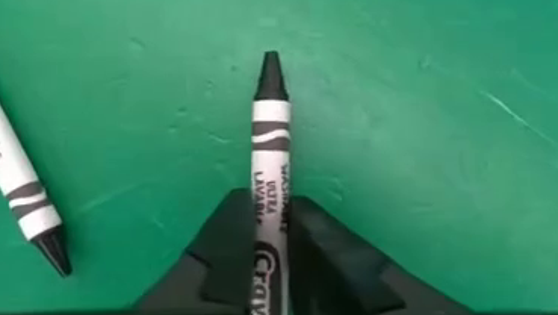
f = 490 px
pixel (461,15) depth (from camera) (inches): 4.2
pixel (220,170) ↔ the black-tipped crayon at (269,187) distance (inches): 0.5
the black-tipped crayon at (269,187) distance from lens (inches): 4.0
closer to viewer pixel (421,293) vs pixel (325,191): pixel (421,293)
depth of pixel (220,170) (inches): 4.2
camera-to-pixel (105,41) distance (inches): 4.4
